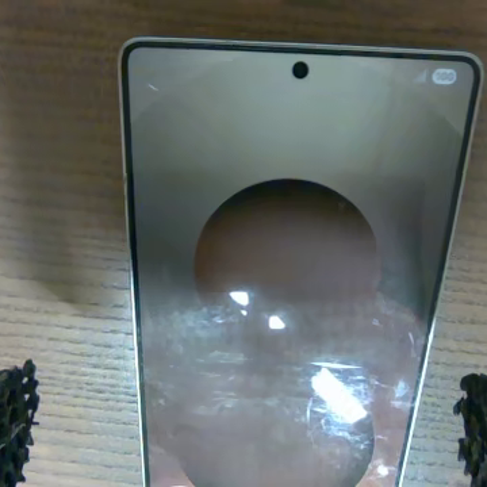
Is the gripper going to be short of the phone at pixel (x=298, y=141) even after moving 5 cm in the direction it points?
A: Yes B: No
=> B
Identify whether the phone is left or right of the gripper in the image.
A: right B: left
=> A
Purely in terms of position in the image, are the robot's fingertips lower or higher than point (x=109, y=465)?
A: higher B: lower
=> A
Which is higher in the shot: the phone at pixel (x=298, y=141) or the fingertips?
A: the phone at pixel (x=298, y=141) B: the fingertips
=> A
